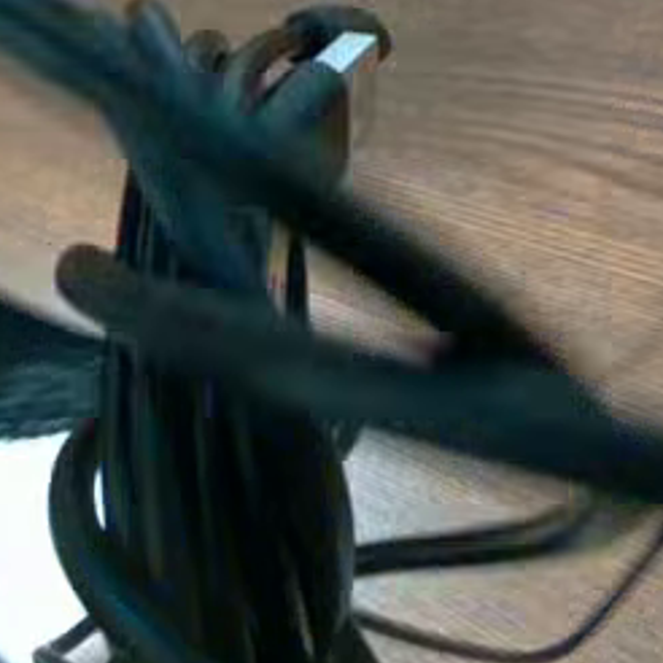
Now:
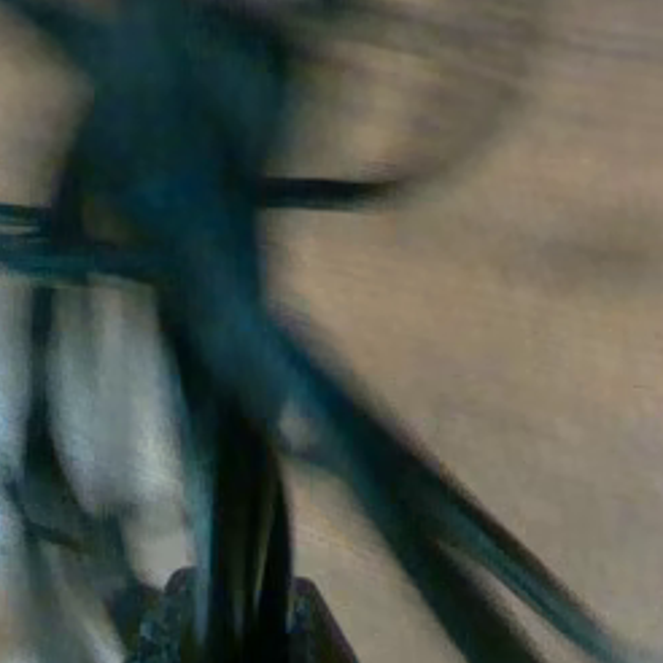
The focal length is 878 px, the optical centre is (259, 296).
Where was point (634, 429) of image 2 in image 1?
out of view
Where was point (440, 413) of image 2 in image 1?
out of view
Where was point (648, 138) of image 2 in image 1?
out of view
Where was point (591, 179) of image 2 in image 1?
out of view
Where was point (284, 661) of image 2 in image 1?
on the gripper
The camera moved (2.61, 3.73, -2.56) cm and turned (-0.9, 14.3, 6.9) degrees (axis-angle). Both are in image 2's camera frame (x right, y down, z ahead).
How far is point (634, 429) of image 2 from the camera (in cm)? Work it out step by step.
Match in image 1: out of view, so can't triangulate
Estimated depth ≈ 28.3 cm
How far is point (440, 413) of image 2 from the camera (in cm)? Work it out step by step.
Match in image 1: out of view, so can't triangulate
Estimated depth ≈ 31.0 cm
